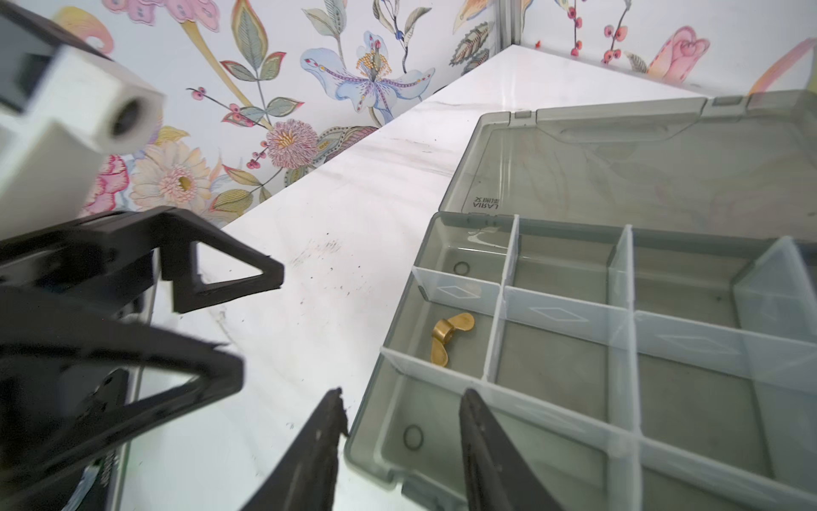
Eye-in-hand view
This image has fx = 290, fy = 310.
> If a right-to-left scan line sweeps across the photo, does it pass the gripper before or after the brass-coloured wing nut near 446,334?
After
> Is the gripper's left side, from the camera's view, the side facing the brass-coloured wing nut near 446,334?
No
